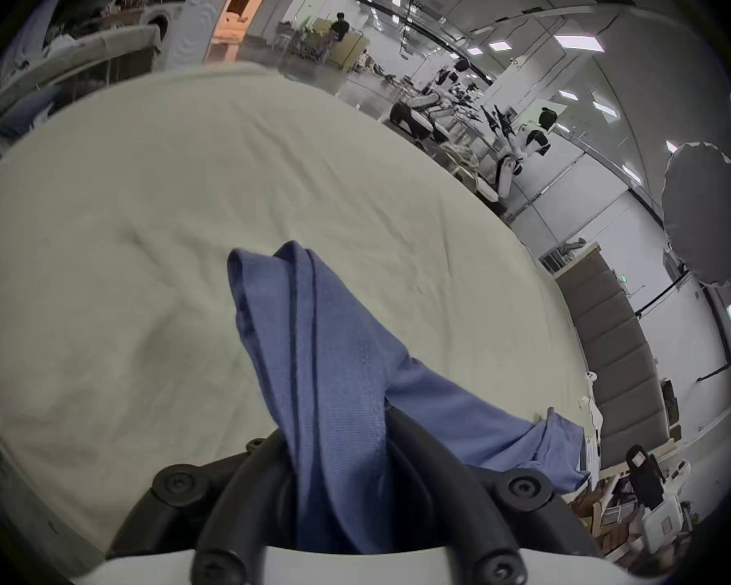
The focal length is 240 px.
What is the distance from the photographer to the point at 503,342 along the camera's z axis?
1.320ft

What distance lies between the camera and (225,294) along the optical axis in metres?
0.184

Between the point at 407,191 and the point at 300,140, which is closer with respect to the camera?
the point at 300,140

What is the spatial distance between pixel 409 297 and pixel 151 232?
0.310 m

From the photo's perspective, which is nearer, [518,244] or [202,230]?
[202,230]

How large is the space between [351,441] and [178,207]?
0.878ft

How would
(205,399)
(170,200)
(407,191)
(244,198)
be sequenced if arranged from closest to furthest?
(205,399)
(170,200)
(244,198)
(407,191)

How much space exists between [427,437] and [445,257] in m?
0.394

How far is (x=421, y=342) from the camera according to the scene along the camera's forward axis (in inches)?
11.06

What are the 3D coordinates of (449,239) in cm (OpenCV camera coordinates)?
(17.9, -11.3, 47.7)

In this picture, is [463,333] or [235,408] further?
[463,333]

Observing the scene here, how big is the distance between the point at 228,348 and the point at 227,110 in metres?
0.464

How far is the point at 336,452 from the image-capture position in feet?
0.227

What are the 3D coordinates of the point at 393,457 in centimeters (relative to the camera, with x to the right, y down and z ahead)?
(1.0, 5.9, 7.2)

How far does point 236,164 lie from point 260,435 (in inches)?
12.72

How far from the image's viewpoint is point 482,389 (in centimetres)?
30.3

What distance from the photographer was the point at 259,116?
0.360 m

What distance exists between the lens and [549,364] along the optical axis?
1.664 ft

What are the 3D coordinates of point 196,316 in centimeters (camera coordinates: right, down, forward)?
(-13.8, 2.0, 16.1)

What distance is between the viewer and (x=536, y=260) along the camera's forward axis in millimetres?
1007

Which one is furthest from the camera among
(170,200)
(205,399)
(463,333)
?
(463,333)

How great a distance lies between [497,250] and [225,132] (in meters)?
0.746

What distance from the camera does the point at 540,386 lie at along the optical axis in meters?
0.425
